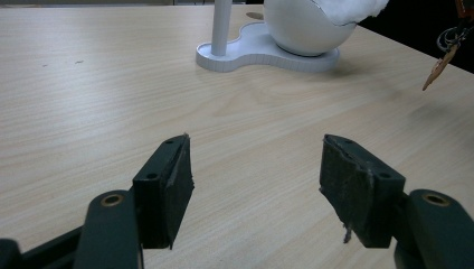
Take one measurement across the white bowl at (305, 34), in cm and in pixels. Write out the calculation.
True size ≈ 11.7 cm
Edges: (267, 28), (354, 28)
Apparent size = 354 - 267 = 87 px
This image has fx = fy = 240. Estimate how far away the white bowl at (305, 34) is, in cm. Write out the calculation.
Depth = focal length * true size / apparent size = 240 * 11.7 / 87 = 32.3 cm
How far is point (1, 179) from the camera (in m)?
0.156
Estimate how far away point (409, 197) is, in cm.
6.5
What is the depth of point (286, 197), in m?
0.181
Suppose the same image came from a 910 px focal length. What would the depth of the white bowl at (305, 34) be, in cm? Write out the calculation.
Depth = focal length * true size / apparent size = 910 * 11.7 / 87 = 122.4 cm
